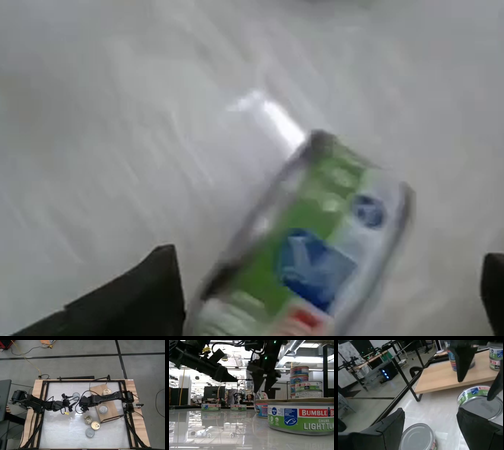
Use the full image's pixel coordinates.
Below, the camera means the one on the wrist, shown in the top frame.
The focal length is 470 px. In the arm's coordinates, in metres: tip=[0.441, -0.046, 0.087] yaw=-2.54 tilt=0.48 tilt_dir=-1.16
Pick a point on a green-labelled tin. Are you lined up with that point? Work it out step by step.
Green-labelled tin: at (297, 275)
Going straight down, the gripper lands at: (339, 270)
Offset right in the image ≈ -0.011 m
Offset up in the image ≈ -0.001 m
Image right, in the arm's axes = (cos(yaw), sin(yaw)) = (cos(-2.54), sin(-2.54)) = (-0.824, -0.566)
Image up, in the arm's axes = (-sin(yaw), cos(yaw)) = (0.566, -0.824)
Move = offset right × image right + offset up × image up = -0.011 × (-0.824, -0.566) + (-0.001) × (0.566, -0.824) = (0.008, 0.007) m
Target = tip + move = (0.441, -0.046) + (0.008, 0.007) = (0.449, -0.039) m
Length of the move = √(0.008² + 0.007²) = 0.011 m
Lined up (within 0.02 m)? 0.011 < 0.02, so yes
